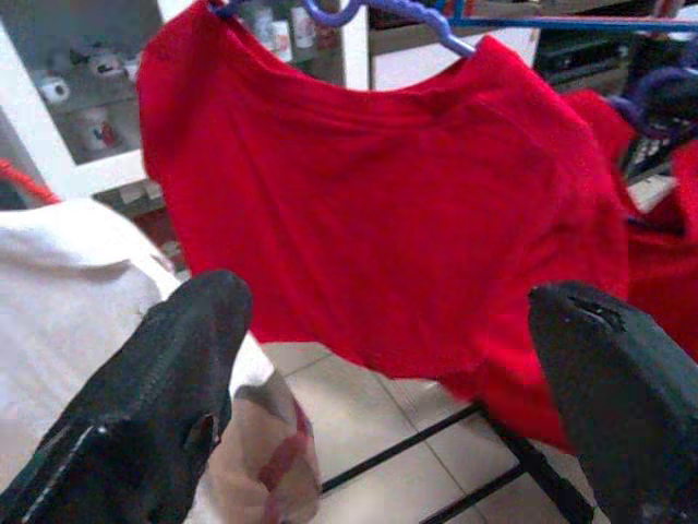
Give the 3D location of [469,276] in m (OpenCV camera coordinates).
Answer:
(0.089, 0.011, 0.343)

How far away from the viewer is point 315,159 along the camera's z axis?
0.347 m

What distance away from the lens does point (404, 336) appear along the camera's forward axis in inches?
16.21

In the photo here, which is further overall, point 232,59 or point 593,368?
point 232,59

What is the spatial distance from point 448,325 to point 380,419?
644 mm

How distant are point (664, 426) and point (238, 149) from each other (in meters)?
0.360

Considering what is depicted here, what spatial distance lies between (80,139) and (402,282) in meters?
0.836

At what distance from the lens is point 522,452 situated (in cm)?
86.4

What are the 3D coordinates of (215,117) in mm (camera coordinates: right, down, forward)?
(-114, -119, 363)

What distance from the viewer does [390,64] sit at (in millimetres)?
1110

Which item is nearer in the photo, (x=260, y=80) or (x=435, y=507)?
(x=260, y=80)

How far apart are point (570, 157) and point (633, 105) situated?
0.258ft

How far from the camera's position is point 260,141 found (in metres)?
0.357

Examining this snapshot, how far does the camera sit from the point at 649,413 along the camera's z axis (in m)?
0.064

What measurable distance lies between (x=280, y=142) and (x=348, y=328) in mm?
189

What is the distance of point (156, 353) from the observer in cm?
6.7

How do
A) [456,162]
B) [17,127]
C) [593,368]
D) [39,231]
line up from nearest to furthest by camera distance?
[593,368] → [39,231] → [456,162] → [17,127]

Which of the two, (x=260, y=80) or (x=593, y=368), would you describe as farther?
(x=260, y=80)

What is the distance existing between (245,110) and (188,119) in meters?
0.062

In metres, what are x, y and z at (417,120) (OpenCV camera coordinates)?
(0.043, -0.097, 0.303)

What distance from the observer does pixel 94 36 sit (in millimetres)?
816

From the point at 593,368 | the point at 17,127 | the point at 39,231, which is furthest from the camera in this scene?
the point at 17,127

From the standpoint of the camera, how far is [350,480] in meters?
0.860
